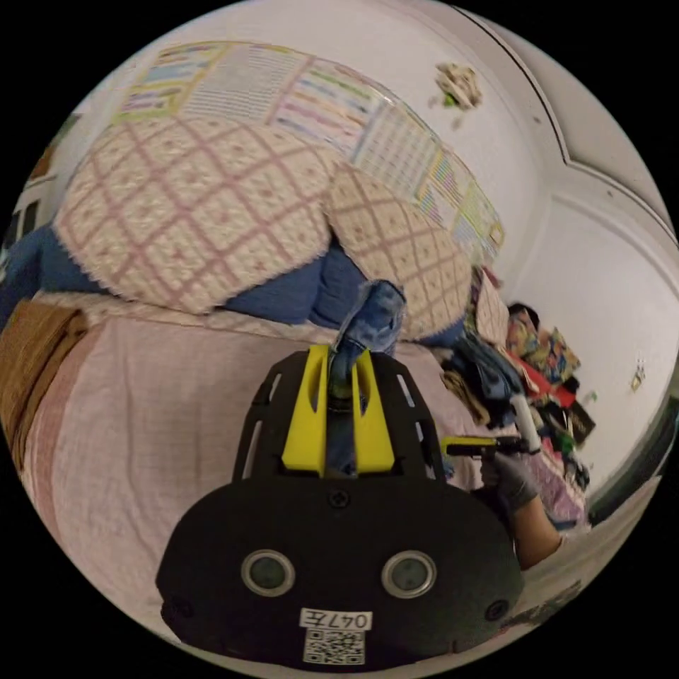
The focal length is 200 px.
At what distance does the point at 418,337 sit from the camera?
1.106 m

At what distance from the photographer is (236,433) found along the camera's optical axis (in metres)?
0.335

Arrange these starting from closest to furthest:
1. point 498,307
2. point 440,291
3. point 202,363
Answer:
point 202,363 < point 440,291 < point 498,307

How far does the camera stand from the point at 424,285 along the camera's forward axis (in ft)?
3.290

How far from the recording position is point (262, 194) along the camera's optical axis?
0.523 meters

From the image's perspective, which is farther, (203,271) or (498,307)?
(498,307)

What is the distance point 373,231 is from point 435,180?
105.2 centimetres

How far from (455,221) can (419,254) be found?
1.050m

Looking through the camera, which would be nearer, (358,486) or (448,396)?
(358,486)

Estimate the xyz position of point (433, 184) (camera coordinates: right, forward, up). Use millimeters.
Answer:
(719, 1159, 1265)

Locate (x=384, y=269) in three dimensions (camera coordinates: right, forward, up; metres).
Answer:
(0.195, 0.860, 0.345)

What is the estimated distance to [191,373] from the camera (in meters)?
0.383

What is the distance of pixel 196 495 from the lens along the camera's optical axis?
0.671 feet

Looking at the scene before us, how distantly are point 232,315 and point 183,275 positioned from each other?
226 mm

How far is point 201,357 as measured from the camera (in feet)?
1.419

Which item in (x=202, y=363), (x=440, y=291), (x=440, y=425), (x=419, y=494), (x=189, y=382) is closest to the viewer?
(x=419, y=494)

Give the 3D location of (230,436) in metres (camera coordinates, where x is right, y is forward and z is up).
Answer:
(-0.213, 0.323, -0.174)

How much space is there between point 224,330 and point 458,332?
141.5 centimetres

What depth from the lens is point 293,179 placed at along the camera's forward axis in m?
0.560

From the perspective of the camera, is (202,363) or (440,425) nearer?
(202,363)

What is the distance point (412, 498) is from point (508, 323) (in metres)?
3.036

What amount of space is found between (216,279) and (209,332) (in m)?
0.163

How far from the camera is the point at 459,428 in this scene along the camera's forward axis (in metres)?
0.687
